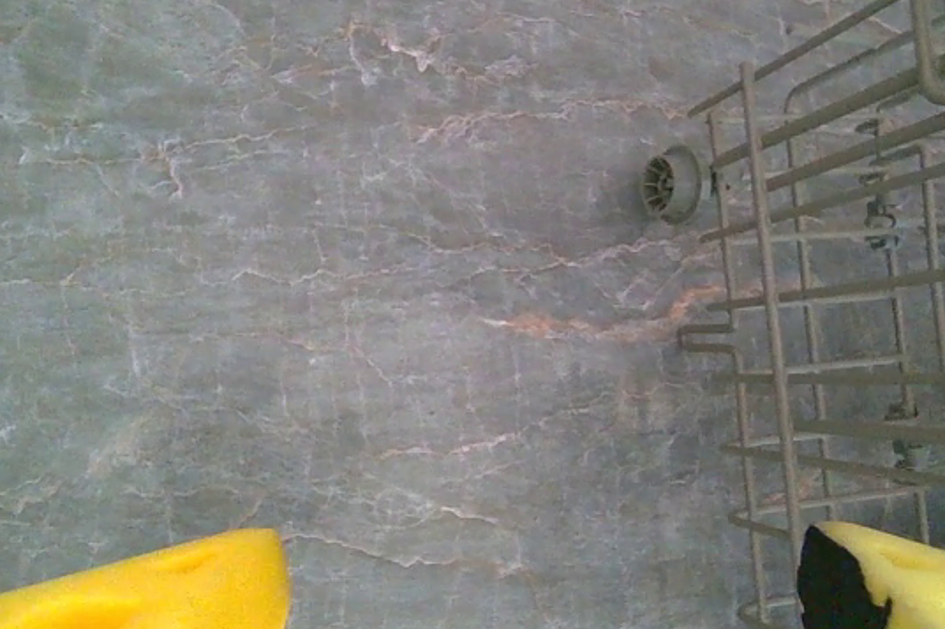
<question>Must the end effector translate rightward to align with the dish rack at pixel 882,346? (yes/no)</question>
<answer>yes</answer>
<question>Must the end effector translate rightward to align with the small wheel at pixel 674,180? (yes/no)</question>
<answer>yes</answer>
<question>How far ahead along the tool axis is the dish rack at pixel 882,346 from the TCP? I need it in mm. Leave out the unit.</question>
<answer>270</answer>
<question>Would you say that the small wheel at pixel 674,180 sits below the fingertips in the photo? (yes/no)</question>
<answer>no</answer>
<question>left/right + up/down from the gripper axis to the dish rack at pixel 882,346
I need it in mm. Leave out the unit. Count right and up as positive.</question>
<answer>190, -116</answer>
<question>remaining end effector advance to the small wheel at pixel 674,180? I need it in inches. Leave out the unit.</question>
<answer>8.8</answer>
